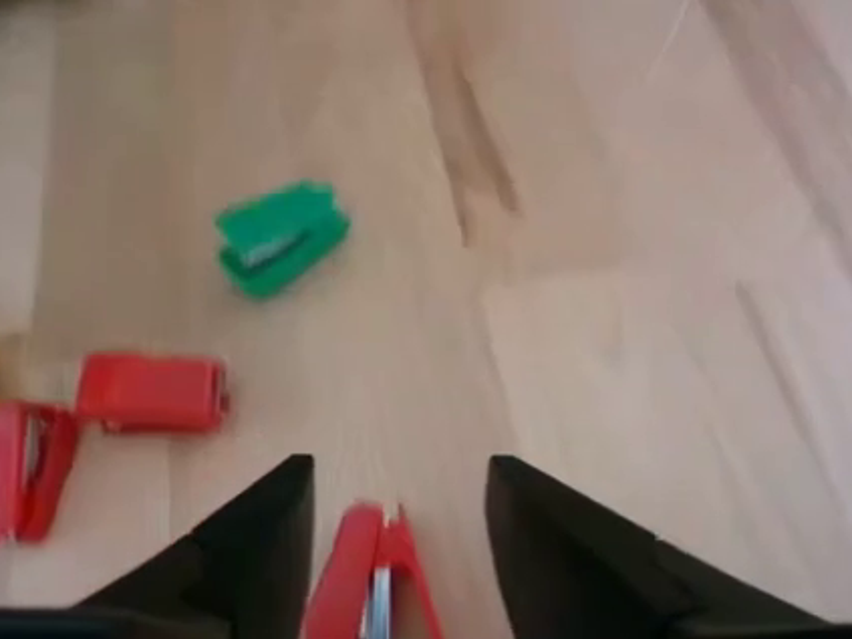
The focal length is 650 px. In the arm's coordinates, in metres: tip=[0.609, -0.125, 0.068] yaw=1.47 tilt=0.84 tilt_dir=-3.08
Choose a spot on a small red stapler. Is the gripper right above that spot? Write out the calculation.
Small red stapler: pixel (373, 593)
Going straight down, the gripper lands at: (418, 544)
Gap right in the image ~ -0.011 m
Gap up in the image ~ -0.010 m
Image right, in the arm's axes = (cos(yaw), sin(yaw)) = (cos(1.47), sin(1.47)) = (0.101, 0.995)
Image up, in the arm's axes = (-sin(yaw), cos(yaw)) = (-0.995, 0.101)
Move = gap right * image right + gap up * image up = -0.011 * (0.101, 0.995) + (-0.010) * (-0.995, 0.101) = (0.009, -0.012) m
New position = tip + move = (0.609, -0.125) + (0.009, -0.012) = (0.618, -0.137) m
Distance to move = sqrt(0.009**2 + (-0.012)**2) = 0.015 m
Lined up (within 0.02 m)? 0.015 < 0.02, so yes
